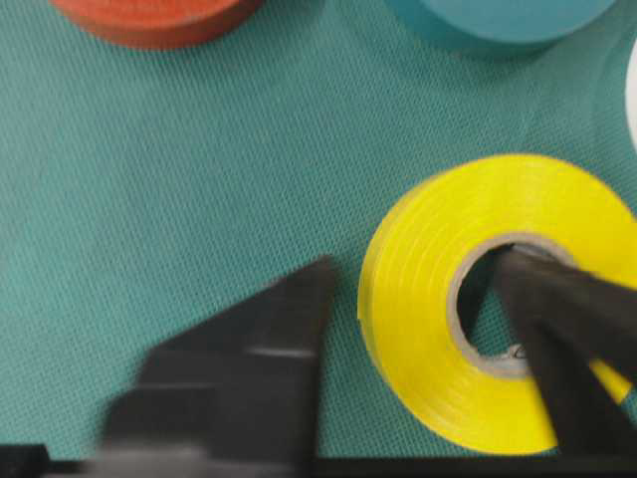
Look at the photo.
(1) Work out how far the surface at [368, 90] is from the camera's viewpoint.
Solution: approximately 0.174 m
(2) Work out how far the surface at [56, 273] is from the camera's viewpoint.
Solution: approximately 0.167 m
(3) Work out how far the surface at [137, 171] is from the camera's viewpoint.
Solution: approximately 0.168 m
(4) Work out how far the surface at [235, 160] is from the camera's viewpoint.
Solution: approximately 0.171 m
